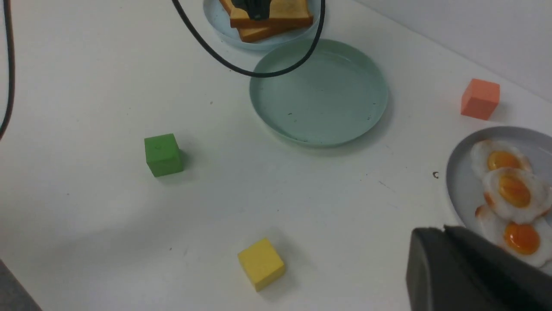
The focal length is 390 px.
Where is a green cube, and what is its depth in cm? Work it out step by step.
Pixel: (162, 154)
Edge pixels: (159, 135), (167, 174)
Apparent size = sqrt((167 - 159)^2 + (174 - 135)^2) = 40 px
Real size ≈ 4.8 cm
Depth = focal length * real size / apparent size = 390 * 4.8 / 40 = 46.8 cm
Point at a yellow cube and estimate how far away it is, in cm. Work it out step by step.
Pixel: (261, 263)
Edge pixels: (250, 246), (273, 281)
Apparent size = sqrt((273 - 250)^2 + (281 - 246)^2) = 42 px
Real size ≈ 4.4 cm
Depth = focal length * real size / apparent size = 390 * 4.4 / 42 = 40.9 cm
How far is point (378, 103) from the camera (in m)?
0.53
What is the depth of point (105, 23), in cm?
61.9
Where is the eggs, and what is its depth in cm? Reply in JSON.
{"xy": [511, 189], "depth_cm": 44.6}
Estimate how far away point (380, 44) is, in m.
0.60
